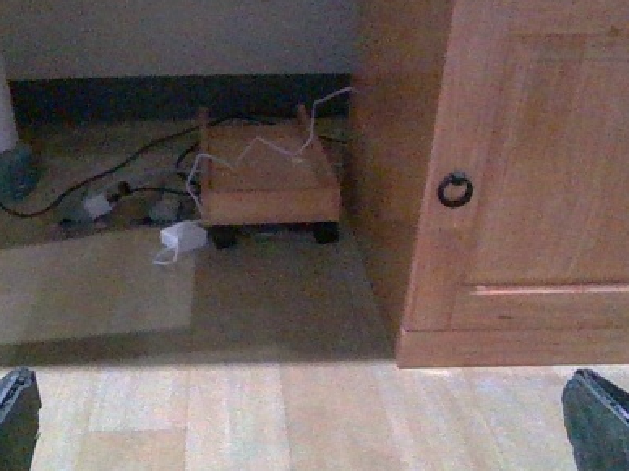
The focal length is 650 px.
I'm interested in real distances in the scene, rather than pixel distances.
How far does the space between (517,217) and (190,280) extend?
54.0 centimetres

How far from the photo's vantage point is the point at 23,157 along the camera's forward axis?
131.6cm

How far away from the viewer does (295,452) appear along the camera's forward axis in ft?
2.56

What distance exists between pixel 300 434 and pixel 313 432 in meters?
0.02

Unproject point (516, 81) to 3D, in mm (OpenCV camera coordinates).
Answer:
(220, -170, 741)

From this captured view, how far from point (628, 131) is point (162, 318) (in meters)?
0.68

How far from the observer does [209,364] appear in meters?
0.91

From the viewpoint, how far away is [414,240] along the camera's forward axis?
830 millimetres

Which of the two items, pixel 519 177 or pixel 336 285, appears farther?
pixel 336 285

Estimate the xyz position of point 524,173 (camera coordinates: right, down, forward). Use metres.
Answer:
(0.247, -0.073, 0.798)

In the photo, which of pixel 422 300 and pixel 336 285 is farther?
pixel 336 285

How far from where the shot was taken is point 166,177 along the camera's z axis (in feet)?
4.72

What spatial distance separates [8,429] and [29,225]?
4.122ft

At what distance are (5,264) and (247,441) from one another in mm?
595

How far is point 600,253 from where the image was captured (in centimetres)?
86.3

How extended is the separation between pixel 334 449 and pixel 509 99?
0.46 m

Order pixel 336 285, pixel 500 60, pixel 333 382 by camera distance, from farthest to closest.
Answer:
pixel 336 285
pixel 333 382
pixel 500 60

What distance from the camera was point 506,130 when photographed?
2.522 ft

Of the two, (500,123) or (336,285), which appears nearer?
(500,123)

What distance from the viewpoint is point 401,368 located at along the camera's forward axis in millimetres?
923

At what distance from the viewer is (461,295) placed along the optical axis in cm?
86.8

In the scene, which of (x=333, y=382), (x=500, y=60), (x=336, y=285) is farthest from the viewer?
(x=336, y=285)

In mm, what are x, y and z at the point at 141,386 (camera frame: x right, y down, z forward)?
(-237, 207, 863)
